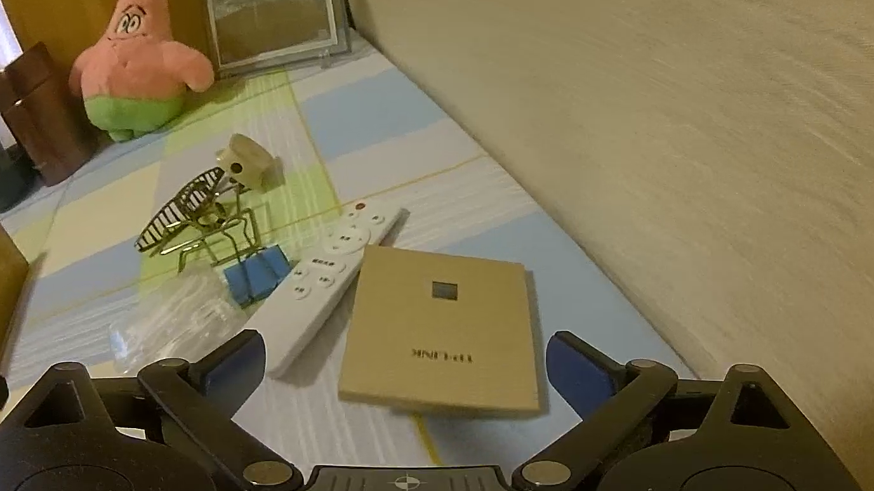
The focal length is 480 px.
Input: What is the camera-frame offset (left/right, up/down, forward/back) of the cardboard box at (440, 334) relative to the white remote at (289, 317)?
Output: right by 0.079 m, down by 0.000 m, back by 0.033 m
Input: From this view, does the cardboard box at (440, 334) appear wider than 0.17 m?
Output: no
